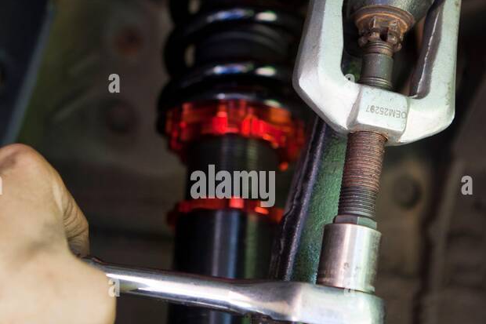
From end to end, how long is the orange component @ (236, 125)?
7.6 cm.

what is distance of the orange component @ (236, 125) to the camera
62.1 cm.

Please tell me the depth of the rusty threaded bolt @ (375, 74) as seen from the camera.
51.3 cm.

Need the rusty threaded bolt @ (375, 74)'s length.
9.3 cm.

